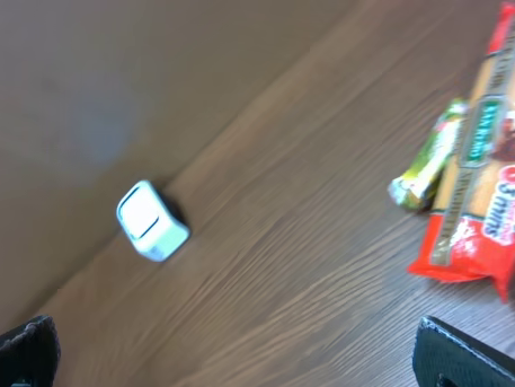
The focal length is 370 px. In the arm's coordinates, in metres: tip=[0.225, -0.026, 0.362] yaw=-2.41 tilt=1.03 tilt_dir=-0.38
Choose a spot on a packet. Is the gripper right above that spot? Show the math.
Packet: pixel (509, 135)
Where the gripper would land: (455, 369)
Offset right in the picture ≈ 0.102 m
Offset up in the picture ≈ 0.202 m
Picture right, in the arm's axes = (cos(yaw), sin(yaw)) = (cos(-2.41), sin(-2.41)) = (-0.744, -0.668)
Picture up, in the arm's axes = (-sin(yaw), cos(yaw)) = (0.668, -0.744)
Move = offset right * picture right + offset up * picture up = 0.102 * (-0.744, -0.668) + 0.202 * (0.668, -0.744) = (0.059, -0.218) m
Goal = tip + move = (0.225, -0.026) + (0.059, -0.218) = (0.284, -0.244) m
Distance to move = sqrt(0.059^2 + (-0.218)^2) = 0.226 m
Lined up (within 0.02 m)? 0.226 >= 0.02, so no
